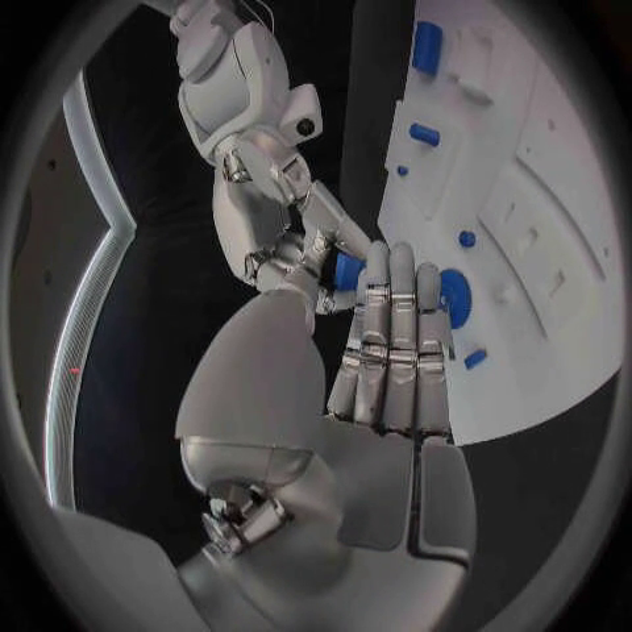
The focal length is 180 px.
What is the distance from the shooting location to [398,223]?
29.3 centimetres

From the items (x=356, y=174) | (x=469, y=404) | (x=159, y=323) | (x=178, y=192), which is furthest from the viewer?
(x=178, y=192)

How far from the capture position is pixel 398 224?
0.963ft

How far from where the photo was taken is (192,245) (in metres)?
0.946

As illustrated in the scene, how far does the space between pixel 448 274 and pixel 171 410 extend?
35.39 inches

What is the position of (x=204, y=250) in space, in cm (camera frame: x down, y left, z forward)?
(-31.4, 68.1, 92.2)

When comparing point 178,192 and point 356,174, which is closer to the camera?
point 356,174

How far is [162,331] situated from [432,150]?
1.086 meters

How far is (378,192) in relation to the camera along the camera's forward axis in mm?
369

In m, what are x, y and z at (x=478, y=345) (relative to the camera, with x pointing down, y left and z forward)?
(0.025, -0.172, 0.148)

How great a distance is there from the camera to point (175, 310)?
74.9 cm

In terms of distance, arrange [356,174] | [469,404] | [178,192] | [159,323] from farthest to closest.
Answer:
[178,192] > [159,323] > [356,174] > [469,404]

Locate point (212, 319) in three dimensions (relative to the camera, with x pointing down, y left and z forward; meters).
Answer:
(0.010, 0.479, 0.731)

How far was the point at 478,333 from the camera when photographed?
0.147m

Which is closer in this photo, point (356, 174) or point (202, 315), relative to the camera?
point (356, 174)

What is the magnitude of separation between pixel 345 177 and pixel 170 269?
1066mm

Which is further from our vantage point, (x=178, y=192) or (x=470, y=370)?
(x=178, y=192)

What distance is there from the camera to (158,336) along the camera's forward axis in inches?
26.82

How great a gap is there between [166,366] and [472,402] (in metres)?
0.982

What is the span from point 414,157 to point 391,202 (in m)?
0.107

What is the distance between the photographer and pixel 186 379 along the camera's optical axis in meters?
0.609

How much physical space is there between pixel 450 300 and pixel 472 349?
51 millimetres

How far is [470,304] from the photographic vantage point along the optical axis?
0.154 m
